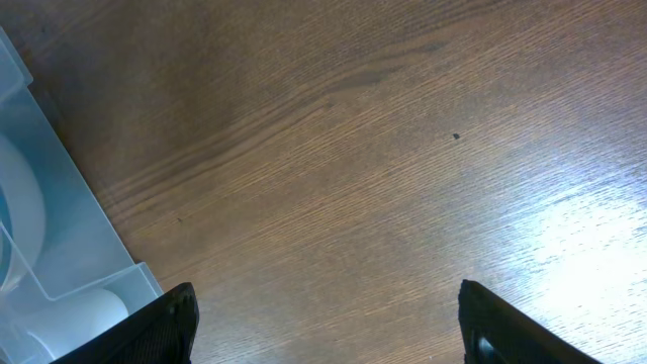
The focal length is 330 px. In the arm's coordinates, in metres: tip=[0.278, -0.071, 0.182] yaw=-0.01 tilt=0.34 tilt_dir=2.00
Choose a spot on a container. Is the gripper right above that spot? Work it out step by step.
Container: pixel (75, 284)
Where the gripper would land: (355, 194)
Gap right in the image ~ -0.291 m
Gap up in the image ~ -0.104 m
Image right, in the arm's axes = (cos(yaw), sin(yaw)) = (cos(-0.01), sin(-0.01)) = (1.000, -0.010)
Image up, in the arm's axes = (-sin(yaw), cos(yaw)) = (0.010, 1.000)
Move = gap right * image right + gap up * image up = -0.291 * (1.000, -0.010) + (-0.104) * (0.010, 1.000) = (-0.292, -0.101) m
Target = tip + move = (0.278, -0.071) + (-0.292, -0.101) = (-0.014, -0.172) m
Length of the move = sqrt((-0.292)**2 + (-0.101)**2) = 0.309 m
Lined up (within 0.02 m)? 0.309 >= 0.02, so no
